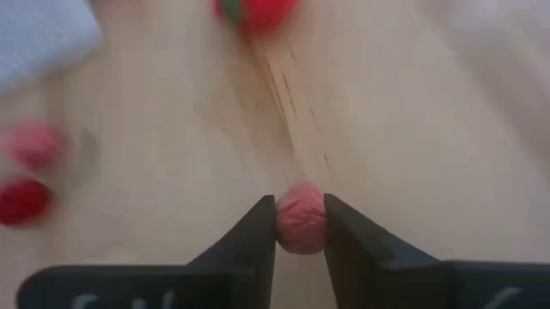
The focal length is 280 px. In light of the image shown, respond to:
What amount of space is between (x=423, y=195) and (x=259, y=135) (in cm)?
9.0

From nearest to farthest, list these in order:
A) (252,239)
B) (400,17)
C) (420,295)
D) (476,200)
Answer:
(420,295), (252,239), (476,200), (400,17)

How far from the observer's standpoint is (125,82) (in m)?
0.181

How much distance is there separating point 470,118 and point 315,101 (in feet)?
0.277

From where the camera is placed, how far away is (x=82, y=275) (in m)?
0.034

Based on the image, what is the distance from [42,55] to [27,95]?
0.110 feet

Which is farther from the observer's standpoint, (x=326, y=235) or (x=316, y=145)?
(x=316, y=145)

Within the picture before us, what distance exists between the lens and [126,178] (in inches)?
6.02

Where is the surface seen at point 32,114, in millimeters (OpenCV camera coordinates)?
(-154, -26, 177)

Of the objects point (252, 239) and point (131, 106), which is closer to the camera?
point (252, 239)

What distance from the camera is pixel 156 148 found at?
0.522 feet

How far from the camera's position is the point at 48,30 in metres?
0.162

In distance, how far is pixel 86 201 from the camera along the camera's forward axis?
0.490 feet

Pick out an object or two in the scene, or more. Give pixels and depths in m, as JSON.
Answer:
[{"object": "small wrinkled pink fruit", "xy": [300, 225], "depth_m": 0.092}]

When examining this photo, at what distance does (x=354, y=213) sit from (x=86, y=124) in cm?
16.7

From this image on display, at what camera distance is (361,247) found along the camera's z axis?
0.218 feet

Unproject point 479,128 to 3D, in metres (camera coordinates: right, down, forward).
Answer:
(0.110, -0.015, 0.148)

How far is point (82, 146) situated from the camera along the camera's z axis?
164 mm
